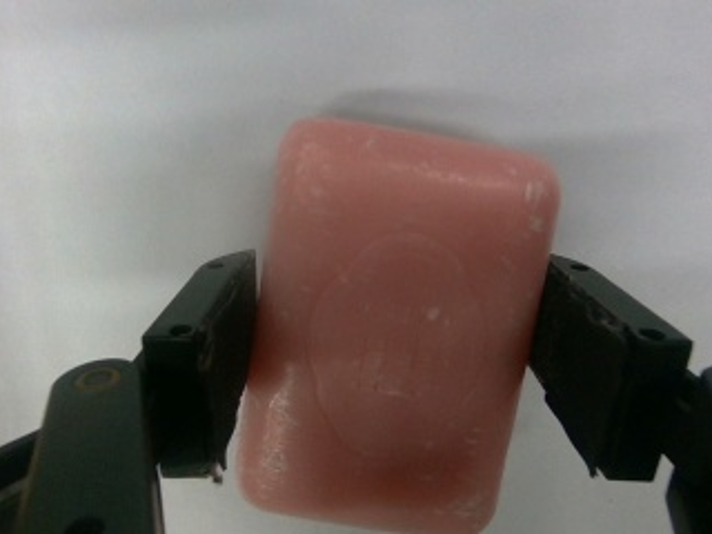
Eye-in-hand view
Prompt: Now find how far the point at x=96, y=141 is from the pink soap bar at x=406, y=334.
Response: Approximately 8.4cm.

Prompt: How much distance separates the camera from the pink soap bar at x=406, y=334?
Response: Approximately 7.8cm.

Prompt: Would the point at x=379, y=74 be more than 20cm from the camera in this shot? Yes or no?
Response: No.

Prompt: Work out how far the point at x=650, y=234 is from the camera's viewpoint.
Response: Approximately 11.8cm.

